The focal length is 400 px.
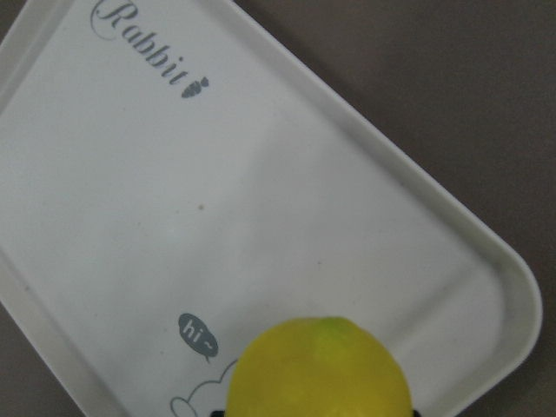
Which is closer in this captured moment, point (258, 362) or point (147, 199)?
point (258, 362)

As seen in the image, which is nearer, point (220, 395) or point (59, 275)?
point (220, 395)

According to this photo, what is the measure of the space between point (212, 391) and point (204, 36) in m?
0.188

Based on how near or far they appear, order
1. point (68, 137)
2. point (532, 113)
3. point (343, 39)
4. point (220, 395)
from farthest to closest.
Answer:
point (68, 137) → point (220, 395) → point (343, 39) → point (532, 113)

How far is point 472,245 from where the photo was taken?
6.84 inches

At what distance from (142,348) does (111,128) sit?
0.127 m

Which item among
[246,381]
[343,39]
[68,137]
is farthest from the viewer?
[68,137]

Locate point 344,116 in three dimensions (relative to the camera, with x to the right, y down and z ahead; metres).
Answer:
(0.030, -0.041, 0.182)

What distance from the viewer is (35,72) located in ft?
0.803

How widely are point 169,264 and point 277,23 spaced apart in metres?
0.138

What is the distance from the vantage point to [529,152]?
168 mm

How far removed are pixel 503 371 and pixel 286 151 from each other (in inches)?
5.26

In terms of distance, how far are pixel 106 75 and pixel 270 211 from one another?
12.5cm

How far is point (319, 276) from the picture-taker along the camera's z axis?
7.71 inches

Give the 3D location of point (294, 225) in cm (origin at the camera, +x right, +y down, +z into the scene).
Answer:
(0.7, 0.9, 19.9)

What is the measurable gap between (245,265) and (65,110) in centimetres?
14.4

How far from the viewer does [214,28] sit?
0.208 m

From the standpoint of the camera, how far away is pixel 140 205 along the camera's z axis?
0.225 m

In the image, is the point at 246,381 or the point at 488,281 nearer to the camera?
the point at 246,381

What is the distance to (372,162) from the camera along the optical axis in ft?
0.611

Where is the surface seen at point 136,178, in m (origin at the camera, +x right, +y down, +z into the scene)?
(-0.080, -0.016, 0.225)

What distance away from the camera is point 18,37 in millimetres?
239

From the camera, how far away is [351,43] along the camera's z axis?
0.619ft
